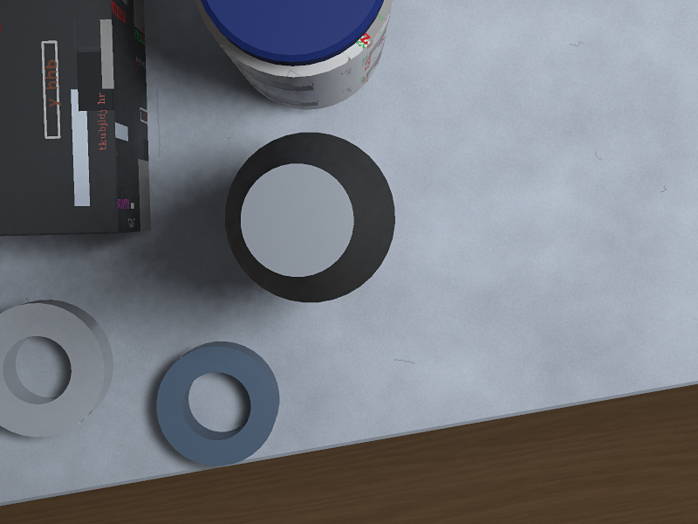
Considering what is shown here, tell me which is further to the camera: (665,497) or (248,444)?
(665,497)

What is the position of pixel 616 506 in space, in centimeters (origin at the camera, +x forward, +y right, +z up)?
(133.3, 33.3, -30.5)

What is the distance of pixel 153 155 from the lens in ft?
1.681

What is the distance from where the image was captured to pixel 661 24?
0.509 metres

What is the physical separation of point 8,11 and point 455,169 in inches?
8.37

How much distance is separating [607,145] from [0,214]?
11.00 inches

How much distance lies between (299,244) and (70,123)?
19.2 centimetres

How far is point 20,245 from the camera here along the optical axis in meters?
0.515

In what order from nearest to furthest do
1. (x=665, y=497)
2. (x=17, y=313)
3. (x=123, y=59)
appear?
(x=123, y=59), (x=17, y=313), (x=665, y=497)

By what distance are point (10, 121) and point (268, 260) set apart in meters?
0.203

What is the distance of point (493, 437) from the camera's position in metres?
1.329

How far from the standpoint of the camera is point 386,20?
38.6 centimetres

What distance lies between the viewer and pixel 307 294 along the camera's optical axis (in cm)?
36.7

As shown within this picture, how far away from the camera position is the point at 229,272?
51.5 cm

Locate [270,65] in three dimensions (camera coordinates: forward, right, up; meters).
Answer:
(0.378, -0.028, 0.070)

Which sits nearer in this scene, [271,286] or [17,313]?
[271,286]

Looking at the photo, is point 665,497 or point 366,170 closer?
point 366,170

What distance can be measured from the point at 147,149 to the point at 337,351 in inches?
5.21

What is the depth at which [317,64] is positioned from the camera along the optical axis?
378mm

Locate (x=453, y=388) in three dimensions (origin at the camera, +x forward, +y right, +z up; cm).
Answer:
(51.8, 5.1, -6.1)

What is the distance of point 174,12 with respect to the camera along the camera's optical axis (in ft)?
1.670

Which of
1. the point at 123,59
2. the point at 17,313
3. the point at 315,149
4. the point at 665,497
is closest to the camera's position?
the point at 315,149

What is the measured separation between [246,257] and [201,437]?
164 millimetres
